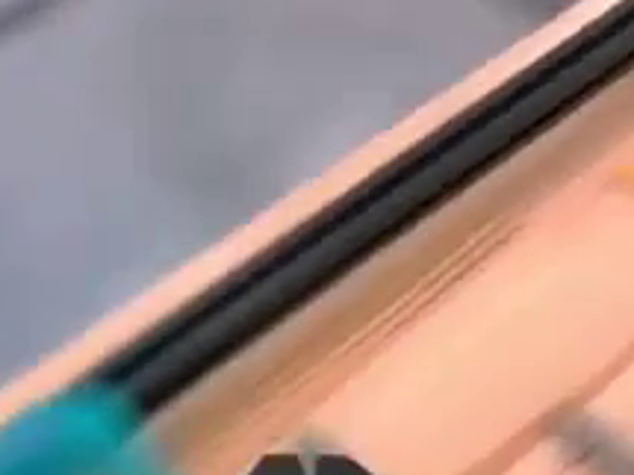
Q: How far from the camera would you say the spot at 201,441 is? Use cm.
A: Maybe 33.2 centimeters.
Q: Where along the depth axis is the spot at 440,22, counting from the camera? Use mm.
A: The spot at 440,22 sits about 1822 millimeters away.
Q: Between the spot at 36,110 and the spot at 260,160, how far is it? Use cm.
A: I get 42.8 centimeters.
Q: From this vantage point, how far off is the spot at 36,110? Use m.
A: 1.702 meters from the camera.
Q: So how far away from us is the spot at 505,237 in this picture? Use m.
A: 0.388 meters.
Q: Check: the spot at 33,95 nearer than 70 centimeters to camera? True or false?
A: false
